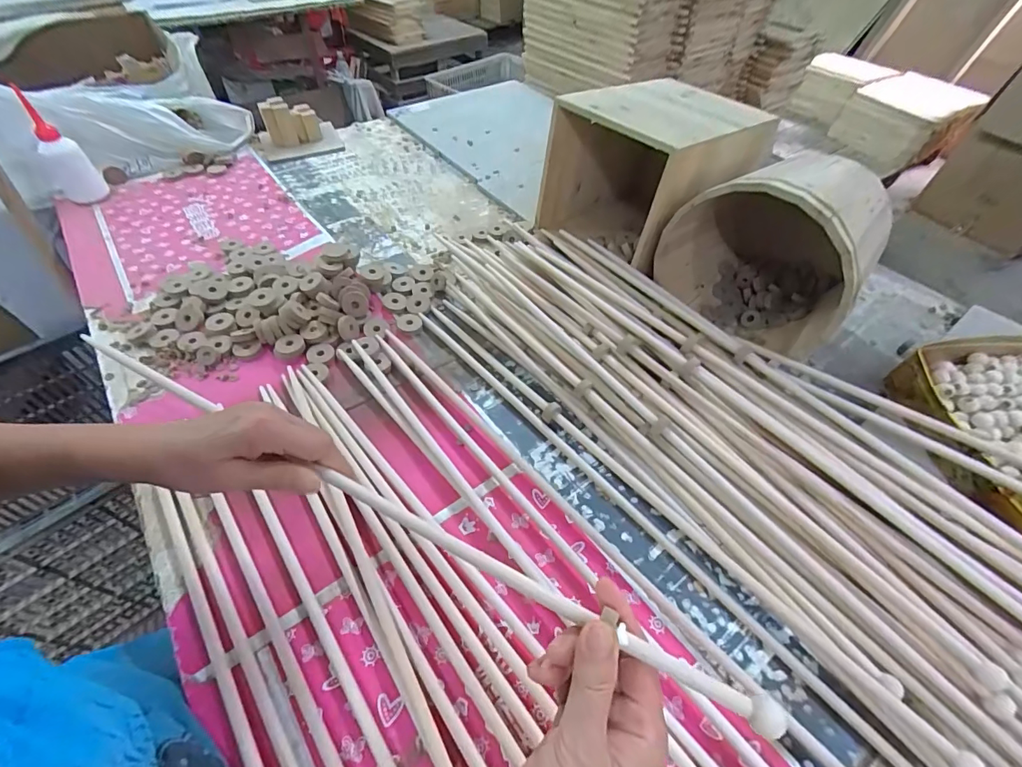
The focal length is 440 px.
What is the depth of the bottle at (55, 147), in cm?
77.9
